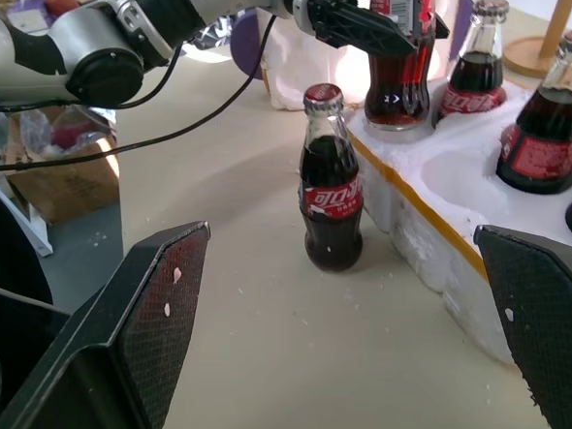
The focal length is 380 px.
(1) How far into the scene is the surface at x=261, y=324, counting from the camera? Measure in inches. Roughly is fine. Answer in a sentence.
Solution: Along the camera's viewing axis, the surface at x=261, y=324 is 14 inches out.
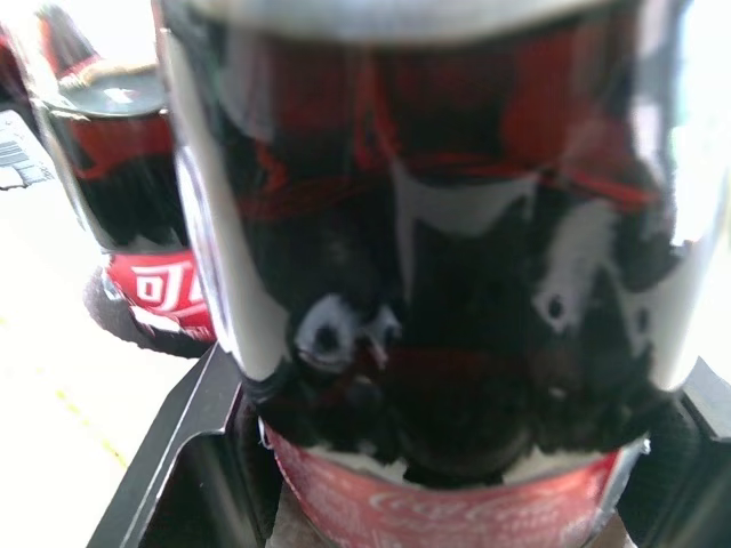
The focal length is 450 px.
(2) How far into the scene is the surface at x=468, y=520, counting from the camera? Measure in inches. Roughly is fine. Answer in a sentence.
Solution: Along the camera's viewing axis, the surface at x=468, y=520 is 2 inches out.
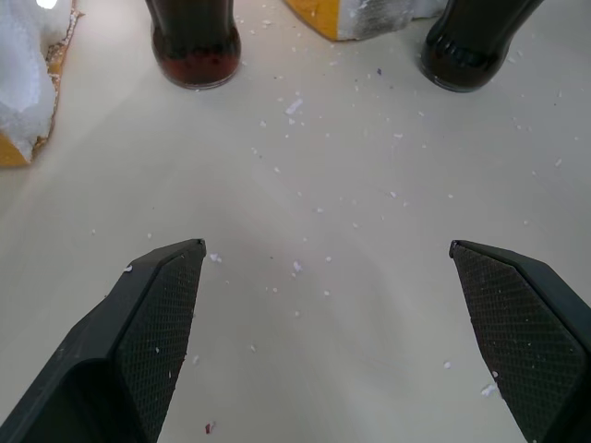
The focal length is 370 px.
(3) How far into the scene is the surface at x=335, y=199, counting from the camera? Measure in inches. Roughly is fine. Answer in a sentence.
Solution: Along the camera's viewing axis, the surface at x=335, y=199 is 8 inches out.
